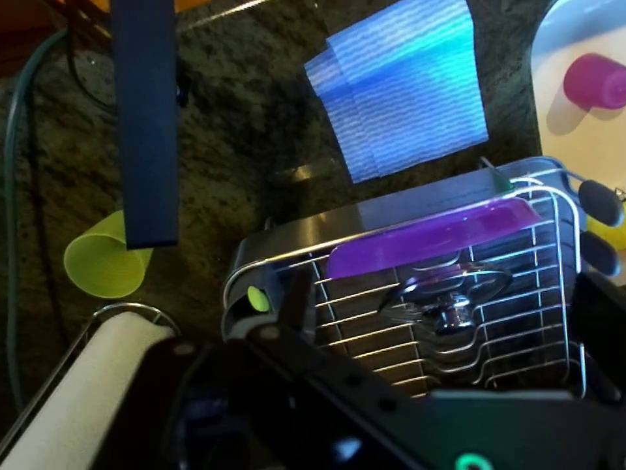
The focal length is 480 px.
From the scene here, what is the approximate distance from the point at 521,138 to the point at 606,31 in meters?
0.303

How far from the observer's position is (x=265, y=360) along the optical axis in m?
0.108

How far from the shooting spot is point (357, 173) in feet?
1.759

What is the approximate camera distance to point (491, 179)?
0.455 m

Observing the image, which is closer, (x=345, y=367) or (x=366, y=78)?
(x=345, y=367)

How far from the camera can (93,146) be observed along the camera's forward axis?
1.732 feet

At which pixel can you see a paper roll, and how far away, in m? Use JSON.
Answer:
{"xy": [87, 405], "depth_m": 0.487}

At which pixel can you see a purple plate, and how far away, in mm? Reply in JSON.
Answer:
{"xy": [432, 239], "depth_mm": 323}

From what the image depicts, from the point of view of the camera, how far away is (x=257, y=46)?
1.579ft

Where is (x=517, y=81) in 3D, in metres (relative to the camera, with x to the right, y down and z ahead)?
(0.218, -0.164, 0.494)

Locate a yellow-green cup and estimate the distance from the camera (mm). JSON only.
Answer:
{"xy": [106, 260], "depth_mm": 518}

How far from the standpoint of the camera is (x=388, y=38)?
43.5 cm

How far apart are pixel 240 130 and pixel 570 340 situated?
0.448 metres

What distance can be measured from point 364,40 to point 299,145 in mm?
136

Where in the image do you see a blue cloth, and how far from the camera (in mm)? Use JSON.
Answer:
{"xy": [406, 91], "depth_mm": 490}

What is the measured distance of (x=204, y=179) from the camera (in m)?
0.545

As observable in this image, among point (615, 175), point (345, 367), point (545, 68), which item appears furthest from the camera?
point (615, 175)

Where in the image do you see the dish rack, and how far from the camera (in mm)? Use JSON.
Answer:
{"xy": [471, 189], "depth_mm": 449}

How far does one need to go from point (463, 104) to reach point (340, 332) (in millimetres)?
301

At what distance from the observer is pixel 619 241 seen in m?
0.645

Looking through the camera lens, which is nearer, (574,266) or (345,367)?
(345,367)

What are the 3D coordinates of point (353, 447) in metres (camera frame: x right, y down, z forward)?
(0.007, 0.037, 0.083)
